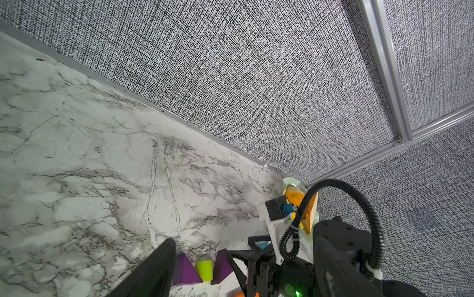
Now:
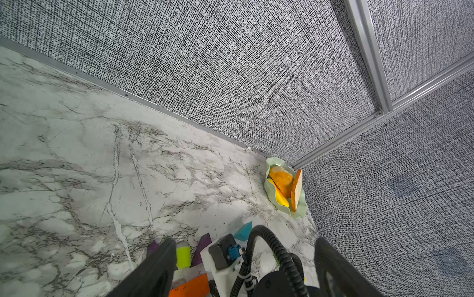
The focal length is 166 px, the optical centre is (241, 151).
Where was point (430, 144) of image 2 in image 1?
[453, 178]
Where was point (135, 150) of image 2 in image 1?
[168, 163]
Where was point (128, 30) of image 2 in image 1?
[173, 58]
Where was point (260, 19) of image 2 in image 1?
[290, 53]
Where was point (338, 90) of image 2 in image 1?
[357, 117]
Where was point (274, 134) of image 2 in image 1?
[291, 154]
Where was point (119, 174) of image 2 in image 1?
[155, 185]
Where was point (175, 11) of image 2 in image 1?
[215, 44]
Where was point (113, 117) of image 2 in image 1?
[152, 132]
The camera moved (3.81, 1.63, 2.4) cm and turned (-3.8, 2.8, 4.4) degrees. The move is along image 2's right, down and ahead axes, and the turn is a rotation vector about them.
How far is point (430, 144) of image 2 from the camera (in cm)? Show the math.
Match in image 1: (453, 178)
Lens distortion: small
Without the rotation = (453, 178) rotated by (3.8, -2.8, -4.4) degrees = (433, 151)
Parallax in y = 151 - 144 = 7 px, too small to triangulate
Depth by eye ≈ 57.4 cm
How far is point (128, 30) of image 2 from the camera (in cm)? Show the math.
Match in image 1: (173, 58)
Lens distortion: small, but non-square pixels can throw off triangulation
Depth by eye ≈ 33.0 cm
